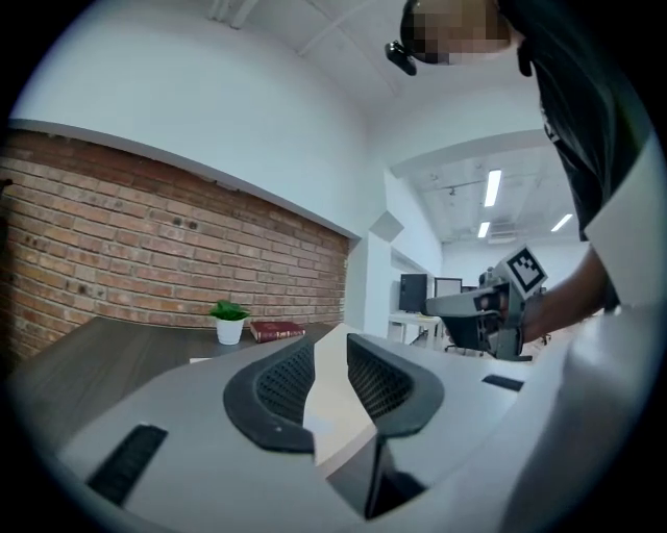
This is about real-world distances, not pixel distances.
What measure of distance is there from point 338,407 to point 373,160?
1663 mm

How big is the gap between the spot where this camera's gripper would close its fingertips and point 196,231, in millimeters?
782

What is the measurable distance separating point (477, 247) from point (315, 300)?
5.399m

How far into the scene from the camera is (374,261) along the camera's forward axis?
125.3cm

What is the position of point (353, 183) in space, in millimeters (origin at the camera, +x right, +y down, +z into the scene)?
(176, -654, 1212)

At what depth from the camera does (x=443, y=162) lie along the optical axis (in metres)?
1.109

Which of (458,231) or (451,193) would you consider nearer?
(451,193)

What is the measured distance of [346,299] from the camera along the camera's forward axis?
1.251m

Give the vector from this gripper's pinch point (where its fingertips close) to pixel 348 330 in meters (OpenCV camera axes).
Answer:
(0.053, 0.208, 0.461)

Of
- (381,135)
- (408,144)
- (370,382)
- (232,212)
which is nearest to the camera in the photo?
(370,382)

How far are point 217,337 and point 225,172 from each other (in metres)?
0.685

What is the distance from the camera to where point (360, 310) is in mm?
1150

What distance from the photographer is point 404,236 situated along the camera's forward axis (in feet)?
6.476

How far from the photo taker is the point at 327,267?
114.3cm

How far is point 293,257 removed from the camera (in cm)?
93.7

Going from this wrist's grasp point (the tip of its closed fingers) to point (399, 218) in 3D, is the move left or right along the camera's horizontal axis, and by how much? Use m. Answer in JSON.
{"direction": "right", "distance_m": 0.591}

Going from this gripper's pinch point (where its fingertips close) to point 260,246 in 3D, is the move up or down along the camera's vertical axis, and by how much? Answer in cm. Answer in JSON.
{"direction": "up", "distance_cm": 14.0}

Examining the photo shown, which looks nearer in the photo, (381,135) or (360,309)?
(360,309)

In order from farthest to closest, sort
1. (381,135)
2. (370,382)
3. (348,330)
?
1. (381,135)
2. (348,330)
3. (370,382)

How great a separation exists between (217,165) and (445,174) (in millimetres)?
3282

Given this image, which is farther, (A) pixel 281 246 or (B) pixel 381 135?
(B) pixel 381 135

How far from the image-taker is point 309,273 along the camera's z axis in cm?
101.7

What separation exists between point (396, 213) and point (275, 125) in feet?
3.618

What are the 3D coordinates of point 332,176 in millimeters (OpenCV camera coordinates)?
(3, -609, 1026)

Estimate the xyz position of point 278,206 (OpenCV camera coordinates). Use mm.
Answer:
(-318, -332, 874)

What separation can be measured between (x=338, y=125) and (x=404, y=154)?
0.651 meters

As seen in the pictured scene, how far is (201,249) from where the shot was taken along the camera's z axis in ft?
1.894
